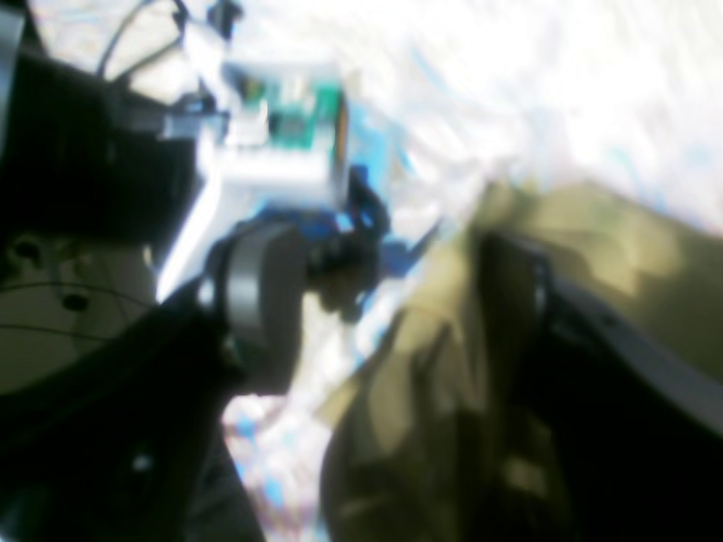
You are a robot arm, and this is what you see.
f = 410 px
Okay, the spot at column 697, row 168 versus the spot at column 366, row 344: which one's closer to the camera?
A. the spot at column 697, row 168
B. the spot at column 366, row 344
A
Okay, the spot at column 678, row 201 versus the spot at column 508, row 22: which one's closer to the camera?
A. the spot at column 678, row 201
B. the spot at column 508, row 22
A
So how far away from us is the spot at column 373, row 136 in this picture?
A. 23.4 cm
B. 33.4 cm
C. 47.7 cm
A
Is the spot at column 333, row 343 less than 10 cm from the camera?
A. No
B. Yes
A
